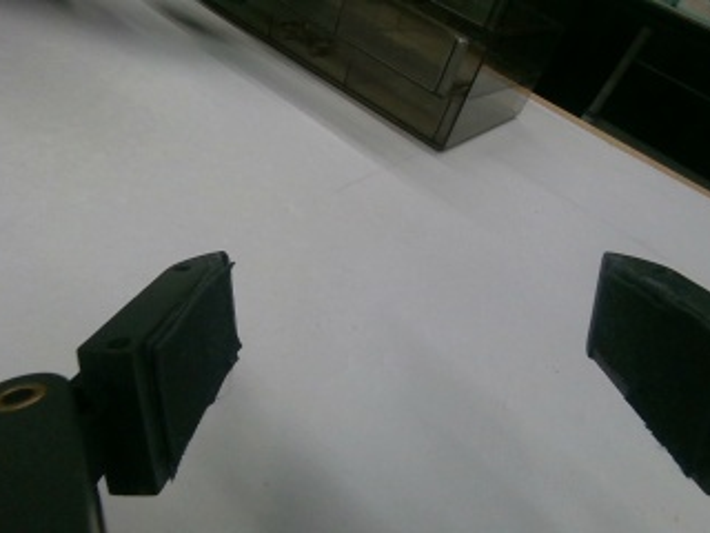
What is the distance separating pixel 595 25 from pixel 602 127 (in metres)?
0.306

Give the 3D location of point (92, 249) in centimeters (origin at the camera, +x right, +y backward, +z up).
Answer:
(-8.6, -16.0, 0.5)

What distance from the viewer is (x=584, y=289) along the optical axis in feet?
0.746

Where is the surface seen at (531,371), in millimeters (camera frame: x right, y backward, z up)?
(66, -177, -39)

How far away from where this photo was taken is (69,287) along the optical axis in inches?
5.81

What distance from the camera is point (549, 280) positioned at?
0.225 metres

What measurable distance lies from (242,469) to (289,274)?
2.91 inches

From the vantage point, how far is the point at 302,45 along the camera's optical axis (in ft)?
1.043

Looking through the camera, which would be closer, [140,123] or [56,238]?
[56,238]

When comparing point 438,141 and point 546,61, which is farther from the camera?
point 546,61

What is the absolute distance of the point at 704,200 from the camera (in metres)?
0.365

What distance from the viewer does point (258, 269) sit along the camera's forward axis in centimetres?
17.5

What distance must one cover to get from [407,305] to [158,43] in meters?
0.224

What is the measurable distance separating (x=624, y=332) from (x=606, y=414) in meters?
0.103

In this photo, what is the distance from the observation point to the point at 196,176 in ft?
0.672

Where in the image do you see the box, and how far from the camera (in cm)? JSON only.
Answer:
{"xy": [393, 52], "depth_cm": 28.1}

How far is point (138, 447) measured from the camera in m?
0.067

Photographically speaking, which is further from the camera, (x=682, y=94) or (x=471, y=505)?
(x=682, y=94)
